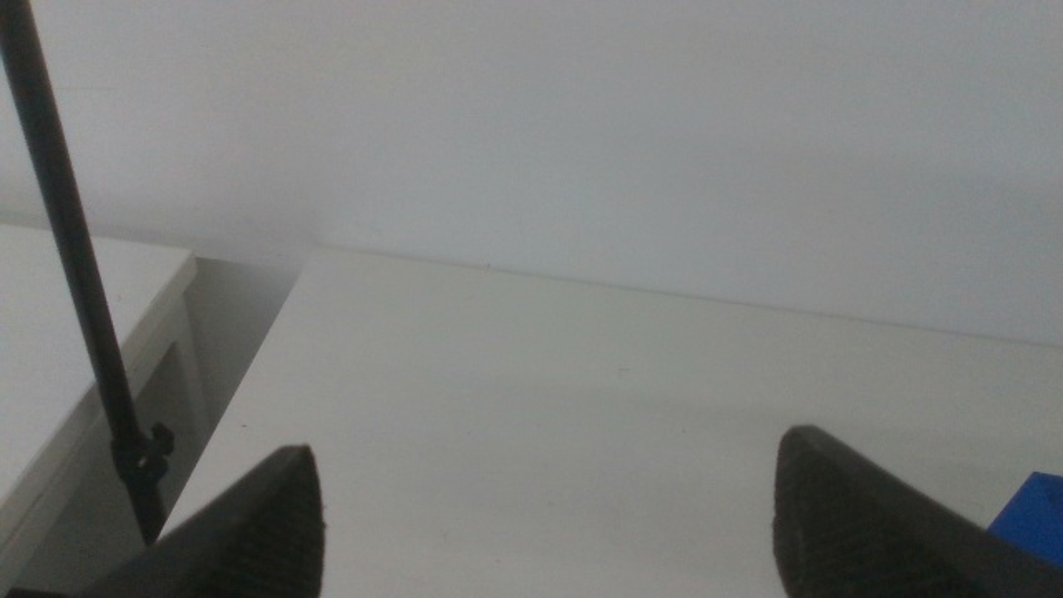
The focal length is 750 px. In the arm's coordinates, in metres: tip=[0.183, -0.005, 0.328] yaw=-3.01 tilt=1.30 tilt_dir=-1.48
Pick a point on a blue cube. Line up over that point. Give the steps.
Blue cube: at (1038, 515)
Going straight down, the gripper lands: below the picture
Gap right in the picture ≈ 0.279 m
Gap up in the picture ≈ 0.160 m
Picture right, in the arm's axes = (cos(yaw), sin(yaw)) = (cos(-3.01), sin(-3.01)) = (-0.991, -0.131)
Picture up, in the arm's axes = (-sin(yaw), cos(yaw)) = (0.131, -0.991)
Move = gap right × picture right + gap up × picture up = 0.279 × (-0.991, -0.131) + 0.160 × (0.131, -0.991) = (-0.256, -0.195) m
Goal = tip + move = (0.183, -0.005) + (-0.256, -0.195) = (-0.073, -0.200) m
Distance to move = √((-0.256)² + (-0.195)²) = 0.322 m
Lined up already (within 0.02 m)? 0.322 ≥ 0.02, so no
